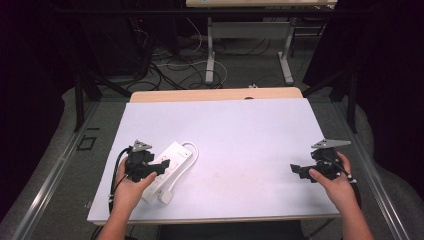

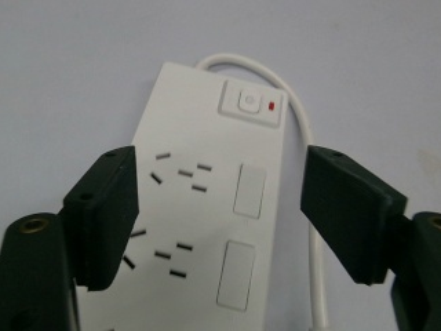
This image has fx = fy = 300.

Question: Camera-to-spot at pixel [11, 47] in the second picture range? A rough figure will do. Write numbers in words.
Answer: Two hundred nine millimetres.

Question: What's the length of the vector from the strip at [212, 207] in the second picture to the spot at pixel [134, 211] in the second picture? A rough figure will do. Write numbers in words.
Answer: Sixty-two millimetres.

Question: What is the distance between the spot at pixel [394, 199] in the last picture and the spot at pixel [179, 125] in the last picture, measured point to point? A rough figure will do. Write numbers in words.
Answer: One hundred twenty-three millimetres.

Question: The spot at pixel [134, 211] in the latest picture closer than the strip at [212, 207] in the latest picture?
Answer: Yes.

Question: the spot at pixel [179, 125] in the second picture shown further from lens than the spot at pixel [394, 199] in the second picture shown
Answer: Yes.

